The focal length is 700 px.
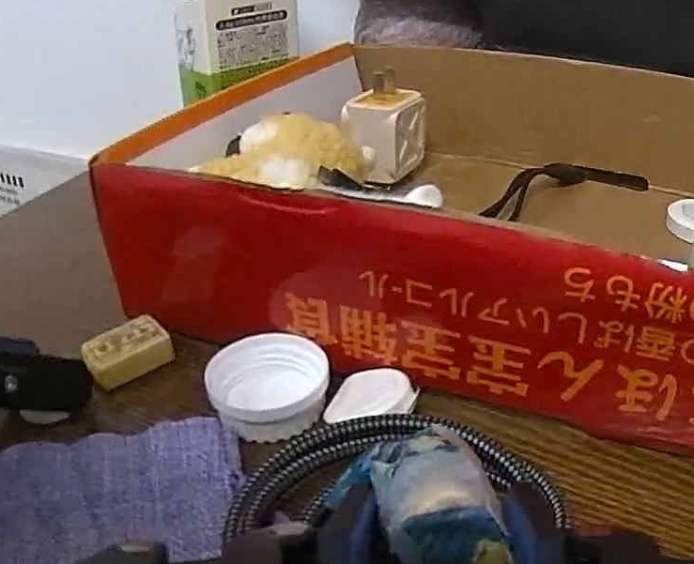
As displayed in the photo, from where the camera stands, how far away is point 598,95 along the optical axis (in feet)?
1.20

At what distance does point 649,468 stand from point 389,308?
9.5 centimetres

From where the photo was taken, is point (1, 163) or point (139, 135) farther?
point (1, 163)

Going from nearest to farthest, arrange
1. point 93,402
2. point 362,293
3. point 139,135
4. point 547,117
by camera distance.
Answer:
point 362,293
point 93,402
point 139,135
point 547,117

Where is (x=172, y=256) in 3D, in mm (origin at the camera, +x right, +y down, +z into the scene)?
(-64, -10, 249)

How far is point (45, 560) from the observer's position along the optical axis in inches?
6.77

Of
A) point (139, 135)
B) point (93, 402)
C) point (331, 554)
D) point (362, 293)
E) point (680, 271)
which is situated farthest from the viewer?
point (139, 135)

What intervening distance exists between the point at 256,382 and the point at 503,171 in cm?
23.5

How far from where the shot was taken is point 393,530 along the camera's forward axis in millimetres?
117

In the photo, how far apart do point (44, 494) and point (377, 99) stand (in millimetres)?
260

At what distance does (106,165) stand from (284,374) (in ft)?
0.34

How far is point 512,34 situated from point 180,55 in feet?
0.79

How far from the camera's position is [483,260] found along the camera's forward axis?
0.19m

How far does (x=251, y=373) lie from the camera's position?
22.4 cm

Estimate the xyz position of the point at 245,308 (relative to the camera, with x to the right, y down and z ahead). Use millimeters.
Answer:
(-36, 9, 245)

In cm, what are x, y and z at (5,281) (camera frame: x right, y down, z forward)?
(-17.7, -0.3, 33.0)

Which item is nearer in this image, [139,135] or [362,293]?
[362,293]

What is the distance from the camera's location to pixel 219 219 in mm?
228

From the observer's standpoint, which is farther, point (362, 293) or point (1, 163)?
point (1, 163)

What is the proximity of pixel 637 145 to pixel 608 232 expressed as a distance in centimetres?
7.4

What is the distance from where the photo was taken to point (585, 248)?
17.5 centimetres

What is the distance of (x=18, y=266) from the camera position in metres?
0.34

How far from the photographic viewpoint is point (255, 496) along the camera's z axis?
0.600 ft
